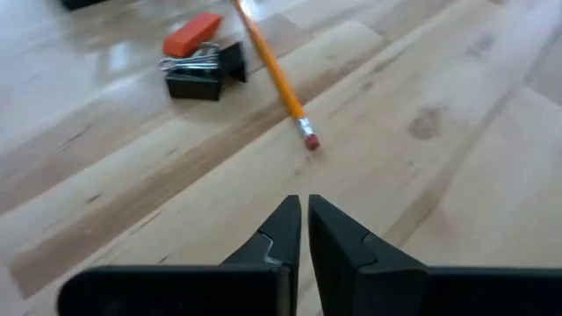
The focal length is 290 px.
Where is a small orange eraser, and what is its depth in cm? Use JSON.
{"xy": [190, 32], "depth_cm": 19.3}
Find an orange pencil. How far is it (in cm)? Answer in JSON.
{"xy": [274, 75], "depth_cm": 18.4}
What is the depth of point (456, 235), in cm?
13.9
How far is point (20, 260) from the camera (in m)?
0.117
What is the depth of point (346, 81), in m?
0.188
